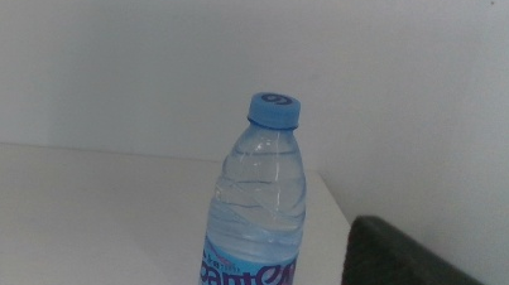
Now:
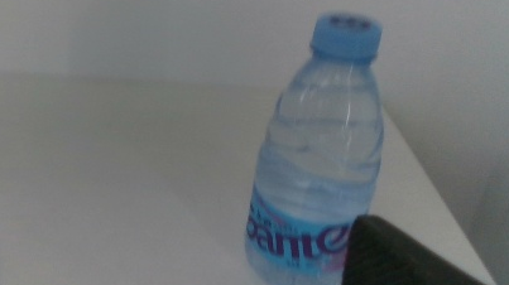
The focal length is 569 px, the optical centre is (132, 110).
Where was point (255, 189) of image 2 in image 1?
[206, 238]
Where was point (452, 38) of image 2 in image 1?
[378, 122]
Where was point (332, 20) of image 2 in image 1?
[263, 97]
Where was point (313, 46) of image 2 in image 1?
[249, 118]
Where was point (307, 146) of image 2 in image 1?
[246, 199]
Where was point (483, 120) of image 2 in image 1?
[409, 194]
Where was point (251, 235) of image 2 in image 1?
[204, 277]
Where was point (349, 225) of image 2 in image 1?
[281, 264]
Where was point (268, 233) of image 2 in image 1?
[217, 274]
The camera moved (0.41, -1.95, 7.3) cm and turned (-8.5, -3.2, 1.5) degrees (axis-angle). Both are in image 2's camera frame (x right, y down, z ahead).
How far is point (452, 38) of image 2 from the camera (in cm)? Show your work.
In image 1: (378, 122)
Lens distortion: small
Corrected for the turn = (378, 122) rotated by (8.5, 3.2, -1.5) degrees = (418, 29)
Disparity in x = 418 - 452 = -34 px
Pixels from centre = 418 - 132 = 286 px
Depth = (focal length · move right - pixels from centre · move ahead) / disparity = (569 · 0.41 - 286 · 7.3) / (-34) = (233.29 - 2087.8) / (-34) = -1854.51 / (-34) = 54.5 cm
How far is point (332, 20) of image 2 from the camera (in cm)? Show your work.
In image 1: (263, 97)
Lens distortion: small
Corrected for the turn = (263, 97) rotated by (8.5, 3.2, -1.5) degrees = (298, 7)
Disparity in x = 298 - 332 = -34 px
Pixels from centre = 298 - 132 = 166 px
Depth = (focal length · move right - pixels from centre · move ahead) / disparity = (569 · 0.41 - 166 · 7.3) / (-34) = (233.29 - 1211.8) / (-34) = -978.51 / (-34) = 28.8 cm
